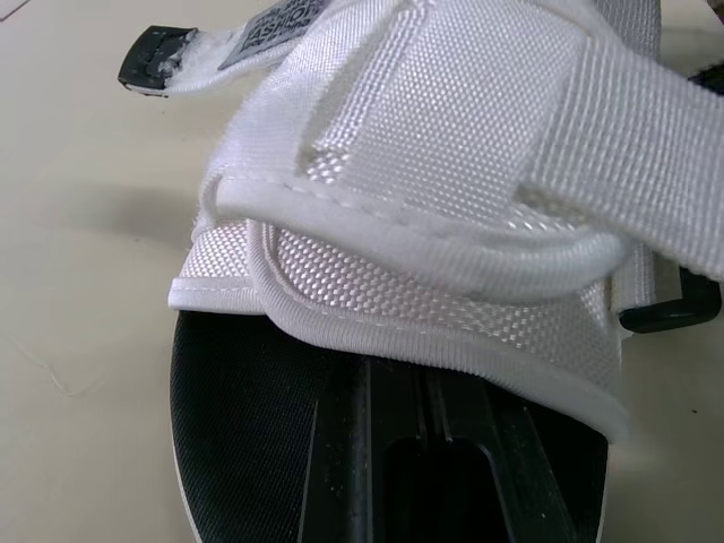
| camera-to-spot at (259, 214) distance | 6.7 cm |
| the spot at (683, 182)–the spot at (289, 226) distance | 5.8 cm |
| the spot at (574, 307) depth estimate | 7.5 cm |
